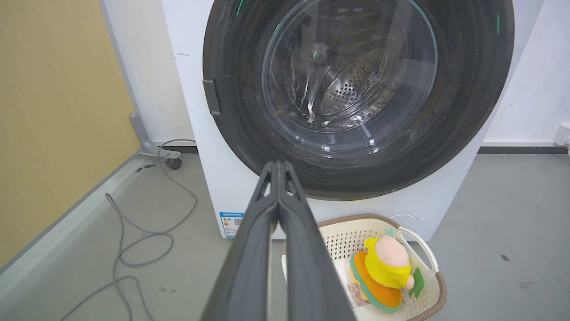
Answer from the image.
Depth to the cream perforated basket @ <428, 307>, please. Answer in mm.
It's about 381 mm away.
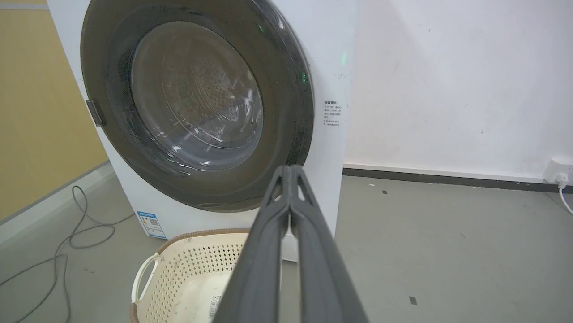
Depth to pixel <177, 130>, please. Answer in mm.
It's about 549 mm away.
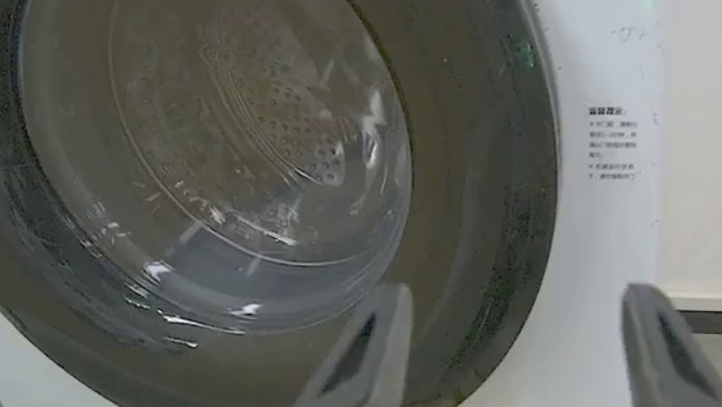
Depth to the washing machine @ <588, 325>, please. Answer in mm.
It's about 438 mm away.
